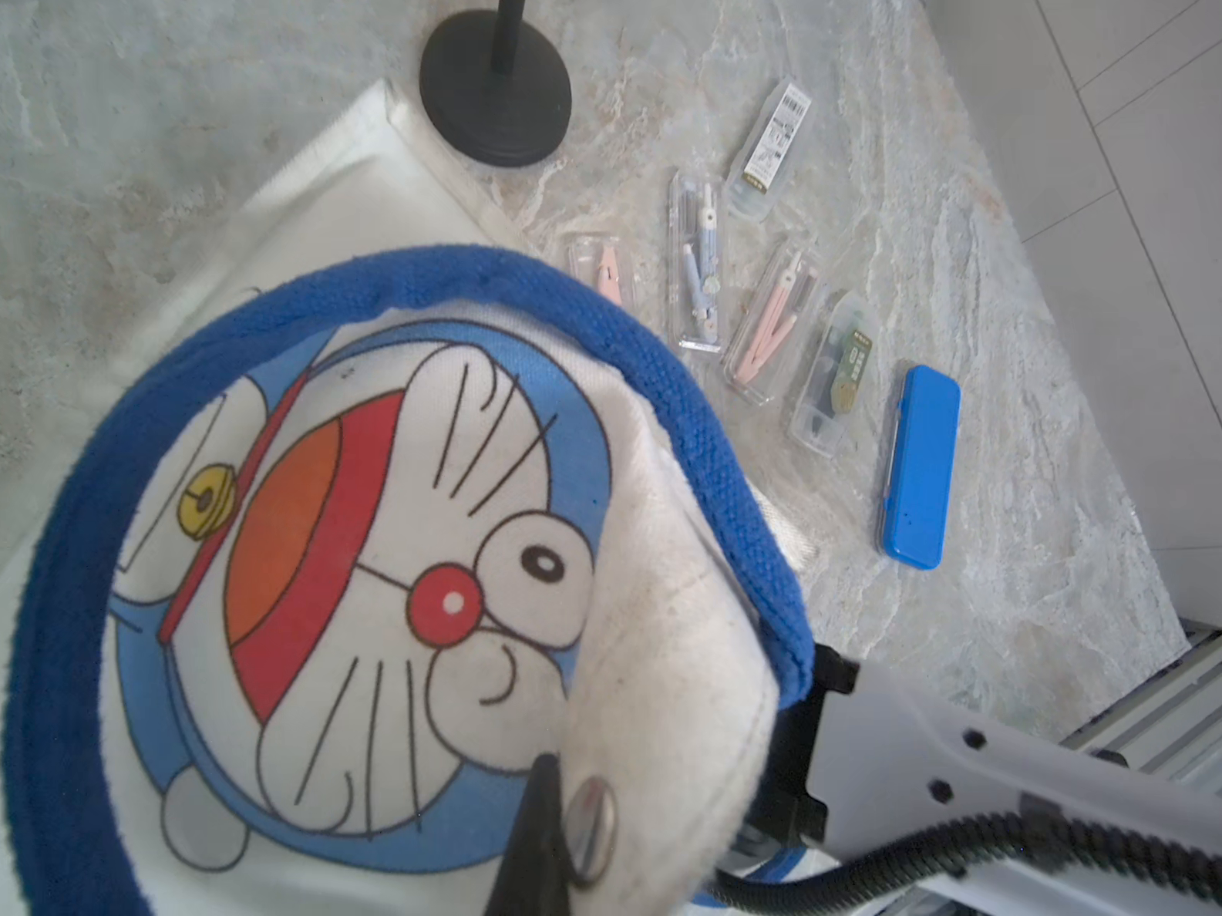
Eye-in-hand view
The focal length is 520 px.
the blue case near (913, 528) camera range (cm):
40.5
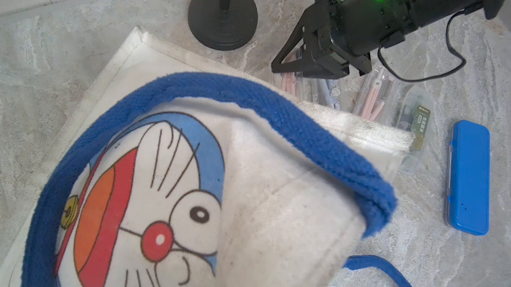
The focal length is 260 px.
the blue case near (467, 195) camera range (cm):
35.8
